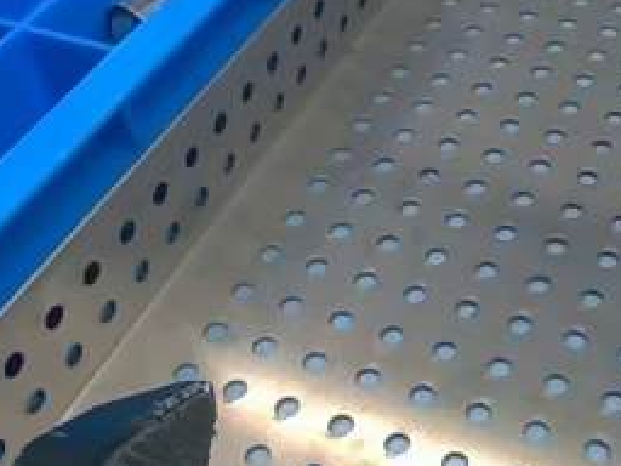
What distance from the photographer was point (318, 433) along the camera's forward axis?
248mm

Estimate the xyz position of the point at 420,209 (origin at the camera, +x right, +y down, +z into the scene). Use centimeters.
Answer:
(3.5, -0.7, 30.2)

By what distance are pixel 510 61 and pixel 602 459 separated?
0.167 metres

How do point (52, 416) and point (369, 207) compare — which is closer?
point (52, 416)

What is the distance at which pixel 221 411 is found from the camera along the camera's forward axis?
0.838ft

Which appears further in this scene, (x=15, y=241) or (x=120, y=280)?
(x=120, y=280)

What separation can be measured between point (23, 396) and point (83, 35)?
0.137 metres

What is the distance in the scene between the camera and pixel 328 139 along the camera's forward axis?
32.8 cm

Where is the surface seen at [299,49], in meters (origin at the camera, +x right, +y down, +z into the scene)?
(-0.003, -0.061, 0.327)

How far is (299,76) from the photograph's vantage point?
0.332 metres

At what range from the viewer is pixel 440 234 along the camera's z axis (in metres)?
0.293

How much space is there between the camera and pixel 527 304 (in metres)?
0.271

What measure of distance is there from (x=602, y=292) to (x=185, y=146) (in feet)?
0.414

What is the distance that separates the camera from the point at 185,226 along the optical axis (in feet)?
0.951

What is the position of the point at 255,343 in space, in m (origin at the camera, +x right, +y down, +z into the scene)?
(-0.015, 0.031, 0.271)

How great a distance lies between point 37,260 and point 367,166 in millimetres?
119

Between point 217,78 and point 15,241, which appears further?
point 217,78

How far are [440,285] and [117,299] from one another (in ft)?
0.296

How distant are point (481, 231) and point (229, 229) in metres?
0.078

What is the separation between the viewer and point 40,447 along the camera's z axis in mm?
79

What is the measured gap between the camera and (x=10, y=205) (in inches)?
8.93
